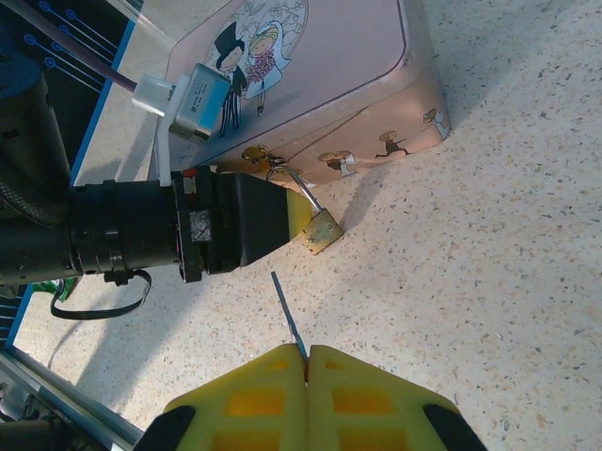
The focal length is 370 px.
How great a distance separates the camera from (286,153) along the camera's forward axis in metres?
0.268

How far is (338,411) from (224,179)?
6.97 inches

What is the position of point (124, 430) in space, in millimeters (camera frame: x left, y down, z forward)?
(180, 204, 369)

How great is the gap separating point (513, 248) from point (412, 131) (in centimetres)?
9.9

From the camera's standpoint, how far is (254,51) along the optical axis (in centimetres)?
28.9

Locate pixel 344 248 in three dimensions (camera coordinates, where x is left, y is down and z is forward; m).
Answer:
(-0.033, 0.015, 0.287)

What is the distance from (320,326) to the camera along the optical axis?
0.909ft

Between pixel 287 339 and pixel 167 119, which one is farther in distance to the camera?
pixel 287 339

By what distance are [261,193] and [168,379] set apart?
0.232 m

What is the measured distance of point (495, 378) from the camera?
20.3cm

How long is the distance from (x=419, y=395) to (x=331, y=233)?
220 millimetres

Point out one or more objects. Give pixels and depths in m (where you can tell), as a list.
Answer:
- table [508, 235]: 0.222 m
- key [287, 315]
- pink tin [320, 85]: 0.233 m

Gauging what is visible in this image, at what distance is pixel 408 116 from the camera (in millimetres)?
234

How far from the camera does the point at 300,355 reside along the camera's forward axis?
0.276 ft

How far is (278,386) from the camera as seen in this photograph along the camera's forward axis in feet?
0.235

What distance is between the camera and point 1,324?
25.20 inches

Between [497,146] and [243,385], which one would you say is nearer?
[243,385]

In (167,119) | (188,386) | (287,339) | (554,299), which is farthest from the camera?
(188,386)
